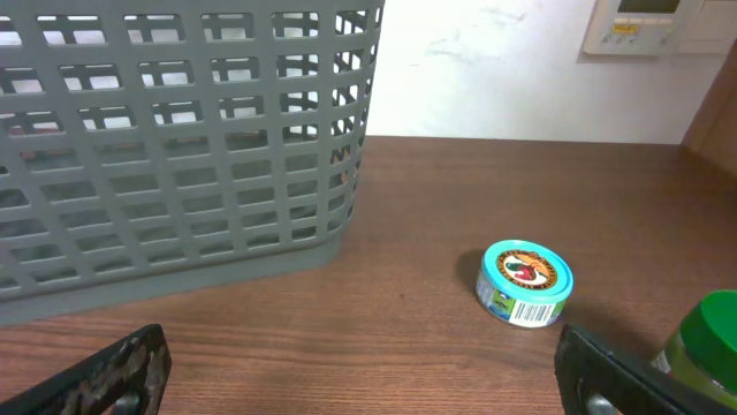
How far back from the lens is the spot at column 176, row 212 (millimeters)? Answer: The spot at column 176, row 212 sits about 260 mm away.
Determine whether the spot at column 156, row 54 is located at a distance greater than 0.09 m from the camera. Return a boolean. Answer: true
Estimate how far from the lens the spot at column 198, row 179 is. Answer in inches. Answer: About 9.9 in.
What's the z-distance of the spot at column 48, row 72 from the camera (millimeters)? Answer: Somewhere near 185 mm.
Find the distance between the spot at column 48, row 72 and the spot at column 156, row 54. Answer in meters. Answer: Estimated: 0.051 m.
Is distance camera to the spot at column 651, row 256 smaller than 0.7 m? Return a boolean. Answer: true
